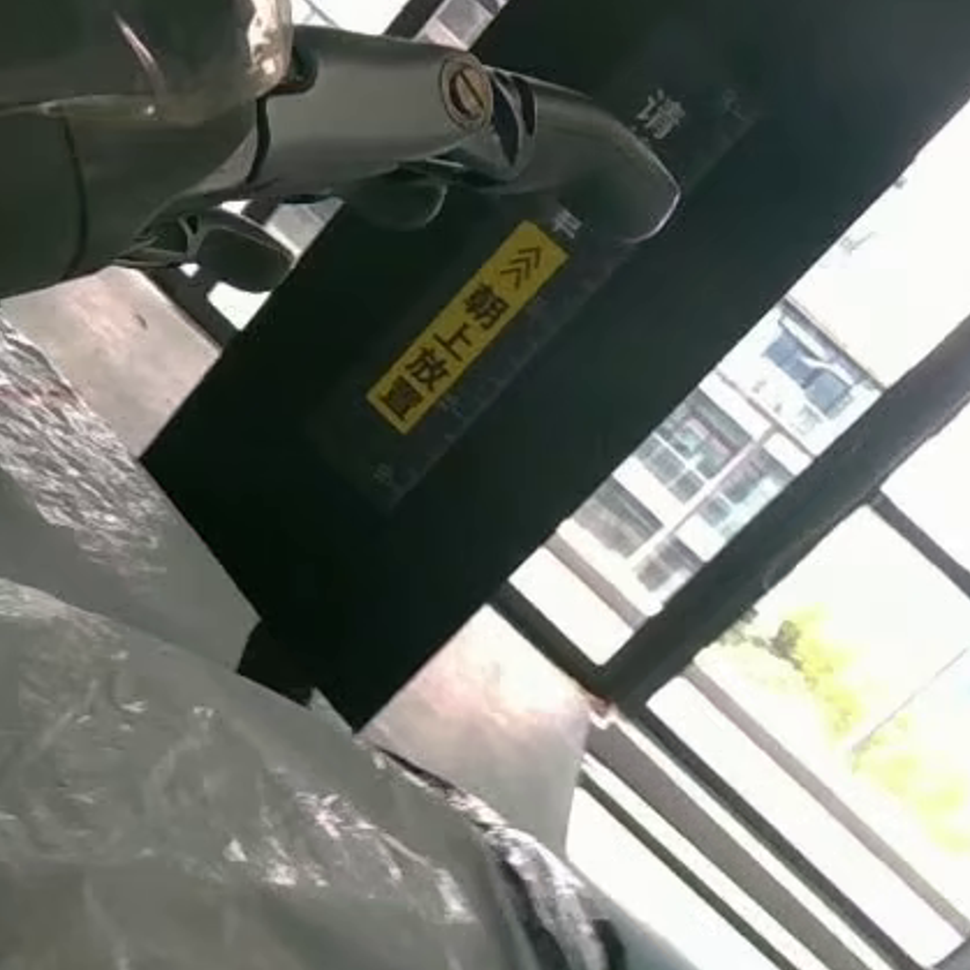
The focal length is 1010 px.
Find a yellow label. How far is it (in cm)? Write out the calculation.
Pixel: (526, 258)
Edge pixels: (384, 418), (548, 236)
Span in the image = √((548 − 384)² + (418 − 236)²) = 245 px
True span ≈ 9.4 cm
Distance = focal length × true span ÷ span in the image = 1010 × 9.4 ÷ 245 = 38.8 cm
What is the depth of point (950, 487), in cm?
247.1
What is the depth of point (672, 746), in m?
2.737
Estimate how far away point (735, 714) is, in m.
2.723
